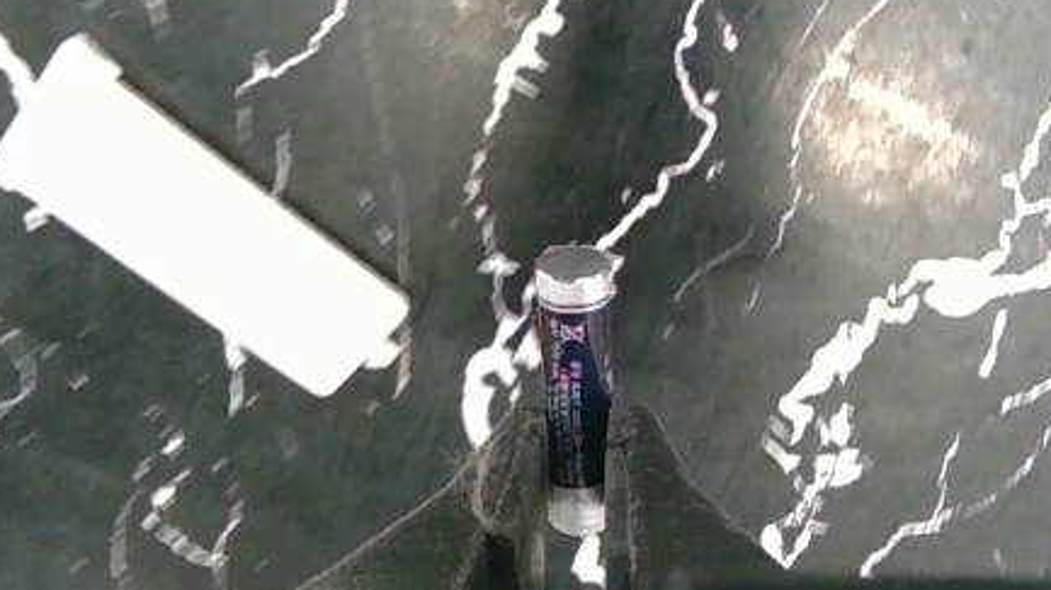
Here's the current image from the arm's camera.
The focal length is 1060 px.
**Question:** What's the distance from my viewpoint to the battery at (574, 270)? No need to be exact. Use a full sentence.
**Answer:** The distance between the lens and the battery at (574, 270) is 13 centimetres.

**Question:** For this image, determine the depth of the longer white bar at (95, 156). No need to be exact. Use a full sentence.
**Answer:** The distance between the lens and the longer white bar at (95, 156) is 16 centimetres.

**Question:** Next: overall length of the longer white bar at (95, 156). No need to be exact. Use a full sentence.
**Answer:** Based on the photo, the length of the longer white bar at (95, 156) is estimated at 6 centimetres.

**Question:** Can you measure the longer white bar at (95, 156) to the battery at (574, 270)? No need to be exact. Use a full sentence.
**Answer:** The vector from the longer white bar at (95, 156) to the battery at (574, 270) has a length of 8 centimetres.

